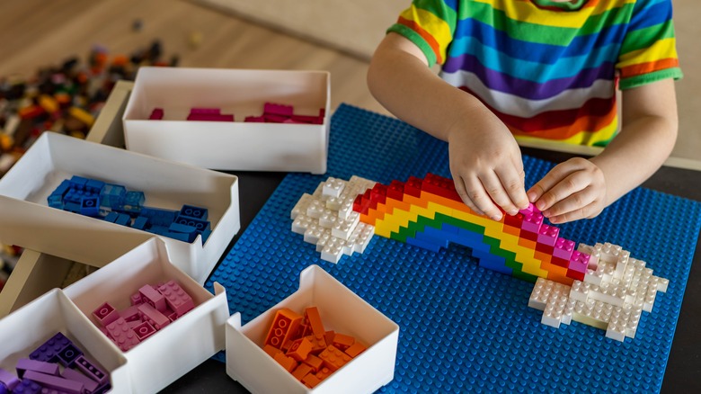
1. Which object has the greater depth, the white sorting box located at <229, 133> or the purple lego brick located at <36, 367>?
the white sorting box
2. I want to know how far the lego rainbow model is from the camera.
105.2 cm
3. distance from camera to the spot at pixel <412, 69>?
113.5 cm
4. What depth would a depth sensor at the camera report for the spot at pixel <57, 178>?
111.6 cm
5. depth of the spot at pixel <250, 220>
110.3 cm
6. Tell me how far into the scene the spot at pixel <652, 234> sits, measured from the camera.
111.0 cm
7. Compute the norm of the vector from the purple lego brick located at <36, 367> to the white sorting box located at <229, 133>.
29.3 cm
